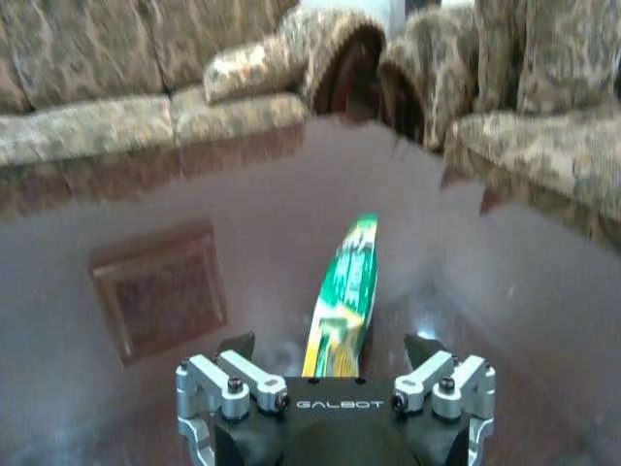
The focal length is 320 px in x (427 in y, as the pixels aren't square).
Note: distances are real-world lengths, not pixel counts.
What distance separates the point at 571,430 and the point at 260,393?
0.27 metres

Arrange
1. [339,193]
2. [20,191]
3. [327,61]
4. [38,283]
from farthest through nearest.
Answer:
[327,61] → [20,191] → [339,193] → [38,283]

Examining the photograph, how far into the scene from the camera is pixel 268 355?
31.8 cm

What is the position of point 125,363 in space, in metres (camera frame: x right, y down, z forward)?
(-0.191, 0.096, 0.320)

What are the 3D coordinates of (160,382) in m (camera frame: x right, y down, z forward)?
(-0.147, 0.104, 0.302)

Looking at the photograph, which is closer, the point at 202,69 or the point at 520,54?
the point at 520,54

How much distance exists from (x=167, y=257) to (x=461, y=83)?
1039 millimetres

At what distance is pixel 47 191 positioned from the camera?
642 mm

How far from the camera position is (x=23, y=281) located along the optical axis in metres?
0.43

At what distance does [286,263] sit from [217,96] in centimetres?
99.0

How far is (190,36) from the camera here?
1525mm

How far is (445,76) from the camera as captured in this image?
42.59 inches

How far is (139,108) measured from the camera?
4.306ft

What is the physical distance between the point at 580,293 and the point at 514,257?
0.242ft

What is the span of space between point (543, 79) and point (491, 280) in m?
0.87

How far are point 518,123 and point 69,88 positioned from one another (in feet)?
5.89

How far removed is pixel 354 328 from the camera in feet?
0.86

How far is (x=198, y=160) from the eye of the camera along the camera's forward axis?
0.72 m

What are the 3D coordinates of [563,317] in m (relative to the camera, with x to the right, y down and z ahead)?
(0.269, 0.064, 0.335)

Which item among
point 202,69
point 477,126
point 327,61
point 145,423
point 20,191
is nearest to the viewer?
point 145,423

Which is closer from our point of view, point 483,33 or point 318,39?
point 483,33

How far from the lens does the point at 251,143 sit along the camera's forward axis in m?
0.79
